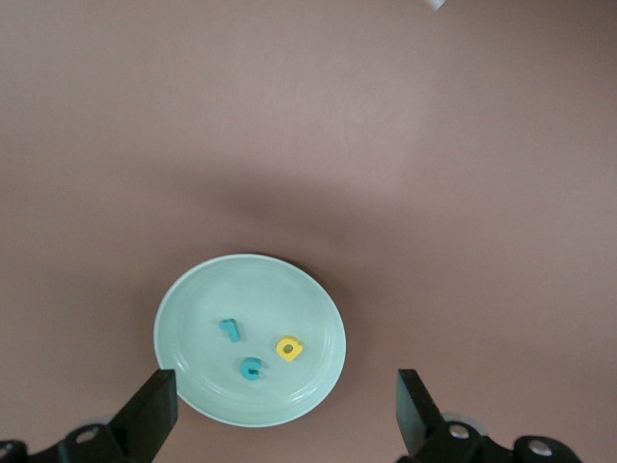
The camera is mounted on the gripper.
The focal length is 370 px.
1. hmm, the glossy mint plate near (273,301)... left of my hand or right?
left
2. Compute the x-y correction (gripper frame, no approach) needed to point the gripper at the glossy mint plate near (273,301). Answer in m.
left: 0.030, down: 0.027
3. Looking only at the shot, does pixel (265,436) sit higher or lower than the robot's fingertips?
lower
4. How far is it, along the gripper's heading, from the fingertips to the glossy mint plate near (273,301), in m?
0.229
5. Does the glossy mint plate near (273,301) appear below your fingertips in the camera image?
no
